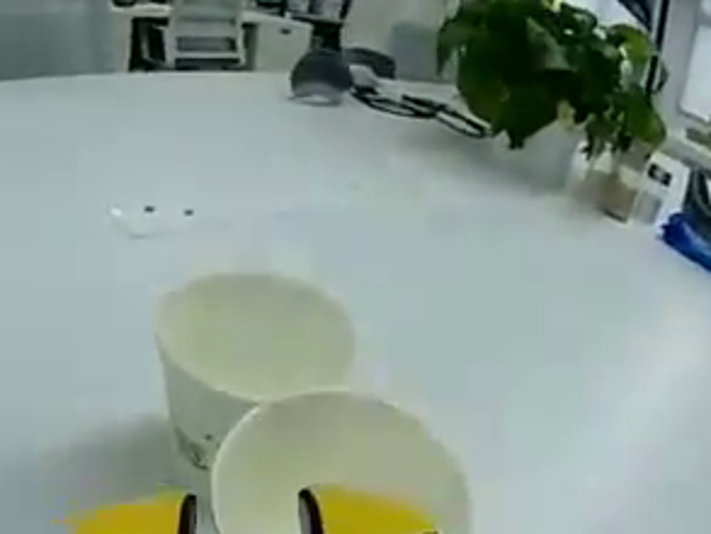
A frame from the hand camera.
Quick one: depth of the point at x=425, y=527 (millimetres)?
The depth is 84 millimetres.
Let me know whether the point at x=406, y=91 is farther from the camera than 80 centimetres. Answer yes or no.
Yes.
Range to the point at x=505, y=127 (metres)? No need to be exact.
About 0.72 metres.
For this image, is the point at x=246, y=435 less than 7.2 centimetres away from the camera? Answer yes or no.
No.
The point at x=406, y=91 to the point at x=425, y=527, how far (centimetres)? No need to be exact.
Close to 122 centimetres.
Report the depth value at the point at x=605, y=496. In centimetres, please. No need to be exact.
Looks like 25 centimetres.
